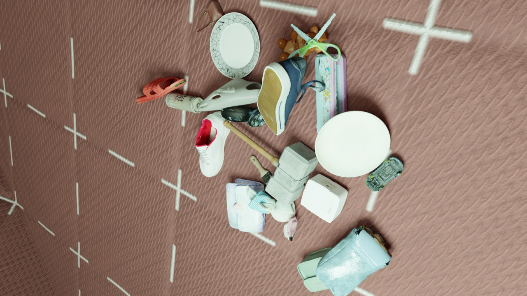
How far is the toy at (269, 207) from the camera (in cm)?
113.6
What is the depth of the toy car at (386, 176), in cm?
94.0
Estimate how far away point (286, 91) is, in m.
0.930
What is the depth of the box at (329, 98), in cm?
97.1
